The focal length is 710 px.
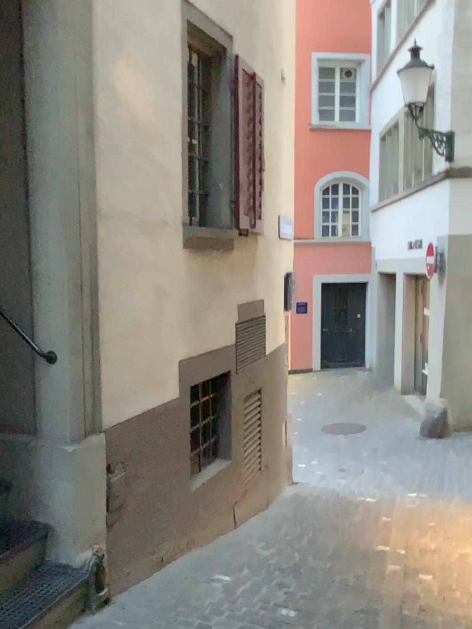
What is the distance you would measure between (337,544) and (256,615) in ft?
4.73

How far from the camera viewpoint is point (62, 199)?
3.16 m

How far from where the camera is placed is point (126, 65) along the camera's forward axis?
370cm

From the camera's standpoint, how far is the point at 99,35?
337cm

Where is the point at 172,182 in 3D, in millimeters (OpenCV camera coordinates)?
(-386, -802, 4338)

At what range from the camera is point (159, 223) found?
4.14 m

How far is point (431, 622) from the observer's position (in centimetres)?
359

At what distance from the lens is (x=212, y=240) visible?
16.1 ft

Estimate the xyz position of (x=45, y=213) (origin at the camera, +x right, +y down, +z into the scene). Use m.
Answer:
(-0.86, -0.46, 3.20)

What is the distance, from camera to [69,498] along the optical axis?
10.7 feet

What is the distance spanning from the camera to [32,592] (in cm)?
304

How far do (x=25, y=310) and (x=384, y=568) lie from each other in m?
2.68

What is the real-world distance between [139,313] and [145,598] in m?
1.48

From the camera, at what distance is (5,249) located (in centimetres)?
335

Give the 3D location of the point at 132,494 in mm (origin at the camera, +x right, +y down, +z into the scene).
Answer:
(-562, 980, 3831)

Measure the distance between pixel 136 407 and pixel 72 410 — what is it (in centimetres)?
67
